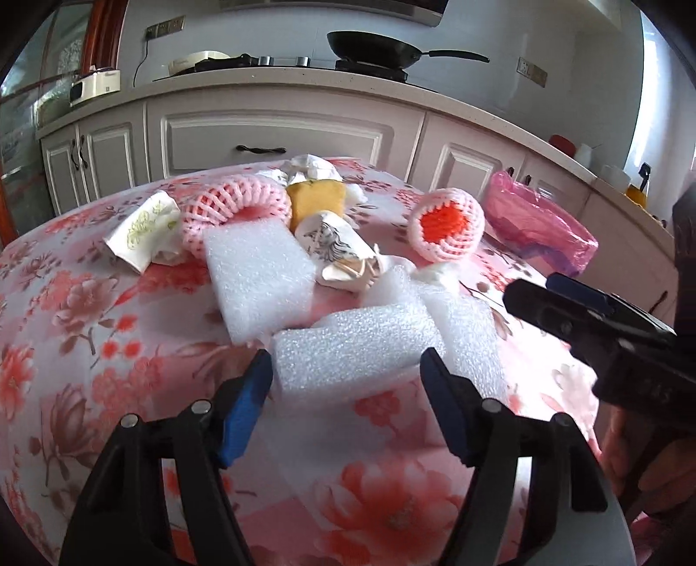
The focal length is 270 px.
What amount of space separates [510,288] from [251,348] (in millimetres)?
158

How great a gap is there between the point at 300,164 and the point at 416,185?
1.382 ft

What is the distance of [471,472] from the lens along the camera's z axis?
123 mm

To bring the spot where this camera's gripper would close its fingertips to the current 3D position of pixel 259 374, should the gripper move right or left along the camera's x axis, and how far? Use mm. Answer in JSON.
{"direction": "left", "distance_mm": 34}

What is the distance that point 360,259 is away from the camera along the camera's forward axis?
0.583 feet

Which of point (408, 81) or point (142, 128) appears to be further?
point (408, 81)

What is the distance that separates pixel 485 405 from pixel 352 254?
0.126 m

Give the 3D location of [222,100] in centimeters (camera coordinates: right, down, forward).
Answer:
(-29.8, -44.7, 48.1)

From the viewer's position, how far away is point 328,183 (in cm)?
22.5

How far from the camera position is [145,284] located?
0.613 ft

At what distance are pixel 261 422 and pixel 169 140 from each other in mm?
766

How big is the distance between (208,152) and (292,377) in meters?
0.700

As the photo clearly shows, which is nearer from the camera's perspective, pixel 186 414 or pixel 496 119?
pixel 186 414

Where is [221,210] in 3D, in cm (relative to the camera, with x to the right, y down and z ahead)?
(-9.7, -5.9, 18.6)

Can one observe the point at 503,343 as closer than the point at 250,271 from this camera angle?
No

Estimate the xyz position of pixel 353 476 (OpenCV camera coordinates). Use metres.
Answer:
(0.004, 0.102, 0.118)

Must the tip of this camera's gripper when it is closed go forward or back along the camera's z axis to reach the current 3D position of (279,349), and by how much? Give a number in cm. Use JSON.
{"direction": "back", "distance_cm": 2.9}

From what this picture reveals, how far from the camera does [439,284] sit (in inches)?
6.54

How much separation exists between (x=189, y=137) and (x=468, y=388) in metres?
0.778

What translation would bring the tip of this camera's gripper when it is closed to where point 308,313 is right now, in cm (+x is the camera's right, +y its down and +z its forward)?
(-2.7, -1.6, 5.8)

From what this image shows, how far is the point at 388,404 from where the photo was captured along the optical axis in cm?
15.5

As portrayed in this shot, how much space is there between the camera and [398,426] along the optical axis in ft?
0.474

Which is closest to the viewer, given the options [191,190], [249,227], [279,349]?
[279,349]

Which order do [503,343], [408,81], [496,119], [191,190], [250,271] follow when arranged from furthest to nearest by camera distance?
[408,81]
[496,119]
[191,190]
[503,343]
[250,271]

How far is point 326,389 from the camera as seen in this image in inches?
4.09

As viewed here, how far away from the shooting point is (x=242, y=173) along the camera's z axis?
407mm

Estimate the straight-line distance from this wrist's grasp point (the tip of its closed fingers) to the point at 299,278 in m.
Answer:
0.058
